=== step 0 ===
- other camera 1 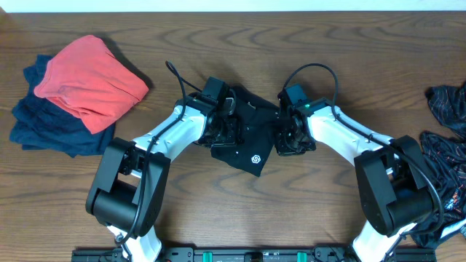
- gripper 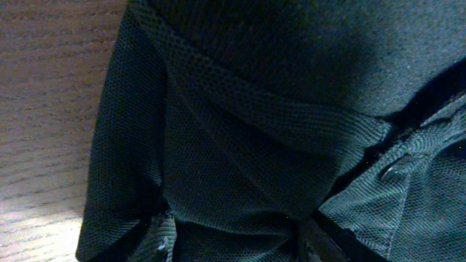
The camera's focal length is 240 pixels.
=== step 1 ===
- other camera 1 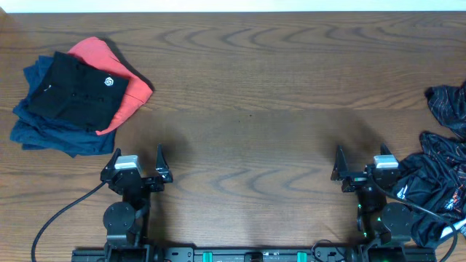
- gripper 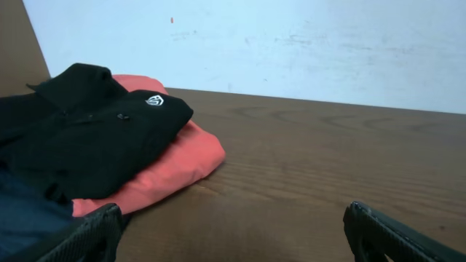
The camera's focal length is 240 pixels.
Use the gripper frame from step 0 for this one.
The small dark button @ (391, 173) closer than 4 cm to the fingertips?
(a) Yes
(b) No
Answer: b
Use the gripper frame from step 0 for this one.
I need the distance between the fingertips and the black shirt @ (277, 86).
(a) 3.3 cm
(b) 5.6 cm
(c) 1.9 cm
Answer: b
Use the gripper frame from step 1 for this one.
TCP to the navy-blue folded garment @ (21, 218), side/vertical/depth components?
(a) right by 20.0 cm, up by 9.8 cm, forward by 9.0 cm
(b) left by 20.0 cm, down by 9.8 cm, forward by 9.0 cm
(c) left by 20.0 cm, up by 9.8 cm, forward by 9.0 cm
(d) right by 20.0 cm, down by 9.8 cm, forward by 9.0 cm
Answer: b
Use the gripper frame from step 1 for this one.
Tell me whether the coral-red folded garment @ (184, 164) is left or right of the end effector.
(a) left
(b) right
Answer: a
